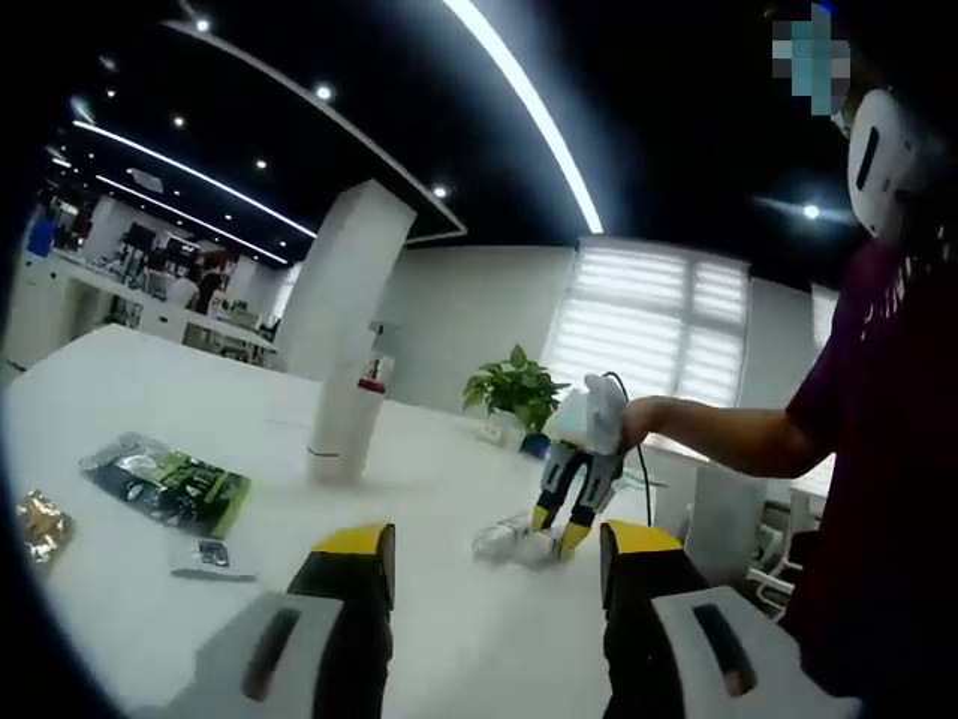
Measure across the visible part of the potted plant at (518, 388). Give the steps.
True span ≈ 27.7 cm
Opposite edges: (491, 421), (538, 364)
Span in the image = √((538 − 491)² + (421 − 364)²) = 74 px
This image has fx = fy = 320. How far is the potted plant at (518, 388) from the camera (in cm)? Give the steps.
Depth = focal length × true span ÷ span in the image = 320 × 27.7 ÷ 74 = 119.8 cm
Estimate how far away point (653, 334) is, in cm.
235.5
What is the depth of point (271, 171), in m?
2.698
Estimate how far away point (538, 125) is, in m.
1.452
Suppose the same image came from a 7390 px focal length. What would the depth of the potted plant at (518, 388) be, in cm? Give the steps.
Depth = focal length × true span ÷ span in the image = 7390 × 27.7 ÷ 74 = 2766.3 cm
